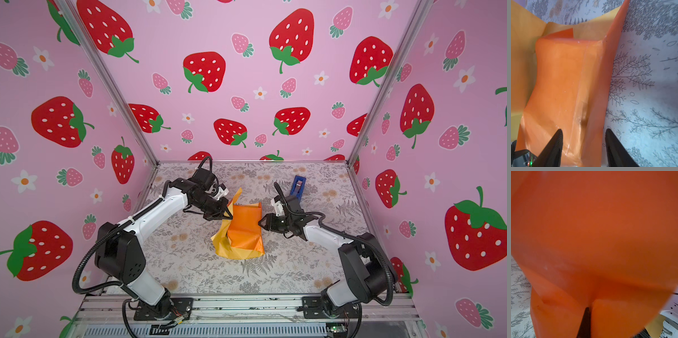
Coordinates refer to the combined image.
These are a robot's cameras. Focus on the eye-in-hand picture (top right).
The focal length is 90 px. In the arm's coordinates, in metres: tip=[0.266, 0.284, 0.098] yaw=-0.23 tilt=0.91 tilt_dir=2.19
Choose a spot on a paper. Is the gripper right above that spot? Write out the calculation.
Paper: at (562, 80)
Going straight down, the gripper lands at: (618, 116)
Error right in the image ≈ -0.043 m
Error up in the image ≈ 0.054 m
Image right, in the arm's axes = (cos(yaw), sin(yaw)) = (cos(-0.23), sin(-0.23)) = (0.974, -0.228)
Image up, in the arm's axes = (-sin(yaw), cos(yaw)) = (0.228, 0.974)
Move = error right × image right + error up × image up = -0.043 × (0.974, -0.228) + 0.054 × (0.228, 0.974) = (-0.030, 0.062) m
Goal = tip + move = (0.266, 0.284) + (-0.030, 0.062) = (0.236, 0.346) m
Length of the move = √((-0.030)² + 0.062²) = 0.069 m
Lined up (within 0.02 m)? 0.069 ≥ 0.02, so no
